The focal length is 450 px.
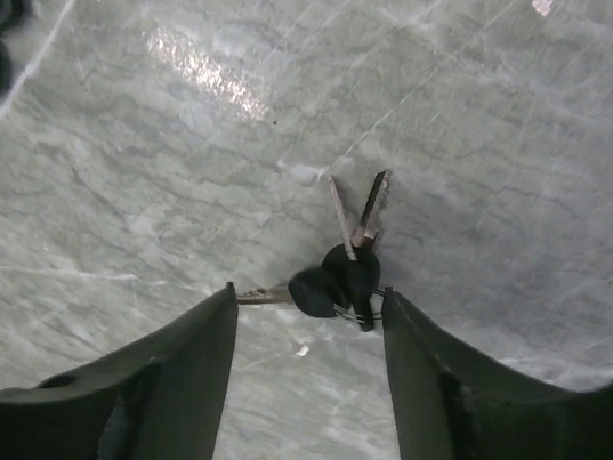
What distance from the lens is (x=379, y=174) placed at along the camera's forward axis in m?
0.15

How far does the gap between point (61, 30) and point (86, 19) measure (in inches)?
0.46

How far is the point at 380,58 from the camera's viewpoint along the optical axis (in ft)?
0.44

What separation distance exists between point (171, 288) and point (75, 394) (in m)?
0.14

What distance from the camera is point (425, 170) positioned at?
146mm

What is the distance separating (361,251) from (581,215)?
0.238 ft

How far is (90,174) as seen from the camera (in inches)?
7.31

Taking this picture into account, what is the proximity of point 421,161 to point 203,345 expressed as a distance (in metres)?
0.09

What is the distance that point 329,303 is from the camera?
0.551 ft

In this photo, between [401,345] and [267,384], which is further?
[267,384]

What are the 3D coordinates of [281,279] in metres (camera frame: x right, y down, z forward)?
(-0.010, 0.020, 0.183)

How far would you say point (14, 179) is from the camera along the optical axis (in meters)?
0.20

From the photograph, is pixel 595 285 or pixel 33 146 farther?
pixel 33 146

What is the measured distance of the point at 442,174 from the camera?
0.476 feet

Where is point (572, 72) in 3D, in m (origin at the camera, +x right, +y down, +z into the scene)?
(0.074, -0.044, 0.122)

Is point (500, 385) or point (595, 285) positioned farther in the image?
point (595, 285)

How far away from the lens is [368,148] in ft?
0.49

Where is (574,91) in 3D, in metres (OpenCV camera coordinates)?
(0.076, -0.039, 0.124)

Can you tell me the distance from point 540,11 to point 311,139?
7.5 centimetres

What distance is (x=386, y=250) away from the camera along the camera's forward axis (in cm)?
16.3

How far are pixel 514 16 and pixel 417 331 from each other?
8.9 centimetres

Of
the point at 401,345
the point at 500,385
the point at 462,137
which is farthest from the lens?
the point at 462,137

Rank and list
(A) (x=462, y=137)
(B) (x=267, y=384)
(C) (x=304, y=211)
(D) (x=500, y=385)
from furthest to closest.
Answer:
(B) (x=267, y=384), (C) (x=304, y=211), (A) (x=462, y=137), (D) (x=500, y=385)
